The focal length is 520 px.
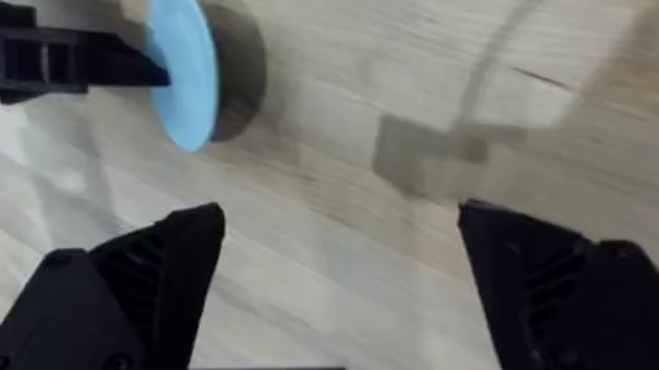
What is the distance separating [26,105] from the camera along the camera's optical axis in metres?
0.489

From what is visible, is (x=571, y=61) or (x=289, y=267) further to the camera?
(x=289, y=267)

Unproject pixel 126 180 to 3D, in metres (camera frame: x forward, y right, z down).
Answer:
(0.454, -0.176, -0.004)

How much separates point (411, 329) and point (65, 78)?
0.284m

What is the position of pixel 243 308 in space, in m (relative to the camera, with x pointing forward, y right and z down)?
(0.431, -0.071, 0.102)

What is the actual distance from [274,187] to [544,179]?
187mm

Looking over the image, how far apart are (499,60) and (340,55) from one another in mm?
100

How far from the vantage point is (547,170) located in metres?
0.295

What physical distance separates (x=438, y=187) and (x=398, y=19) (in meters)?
0.107

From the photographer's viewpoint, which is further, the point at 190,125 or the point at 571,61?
the point at 190,125

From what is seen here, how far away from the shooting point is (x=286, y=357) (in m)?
0.423

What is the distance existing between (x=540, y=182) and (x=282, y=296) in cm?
21.3

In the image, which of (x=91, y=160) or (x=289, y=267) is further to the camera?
(x=91, y=160)

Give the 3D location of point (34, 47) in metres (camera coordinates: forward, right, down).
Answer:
(0.329, -0.186, -0.087)

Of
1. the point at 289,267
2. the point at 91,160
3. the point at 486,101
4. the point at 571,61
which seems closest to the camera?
the point at 571,61

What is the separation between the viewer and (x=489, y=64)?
294 millimetres

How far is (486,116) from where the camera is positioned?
303mm

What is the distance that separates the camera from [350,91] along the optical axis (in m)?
0.338

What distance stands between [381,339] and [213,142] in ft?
0.636

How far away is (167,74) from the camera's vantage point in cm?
38.4

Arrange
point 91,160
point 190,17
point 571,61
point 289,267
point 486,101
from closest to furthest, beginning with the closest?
point 571,61, point 486,101, point 190,17, point 289,267, point 91,160

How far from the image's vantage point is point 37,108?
483 mm

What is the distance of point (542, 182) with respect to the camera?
298 millimetres
